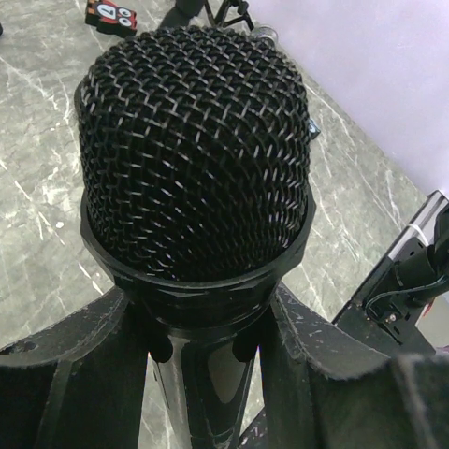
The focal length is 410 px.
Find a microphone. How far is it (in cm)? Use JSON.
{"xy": [197, 203], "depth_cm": 6.9}
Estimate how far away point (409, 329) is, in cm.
51.7
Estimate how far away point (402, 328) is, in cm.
51.2
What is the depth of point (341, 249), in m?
0.554
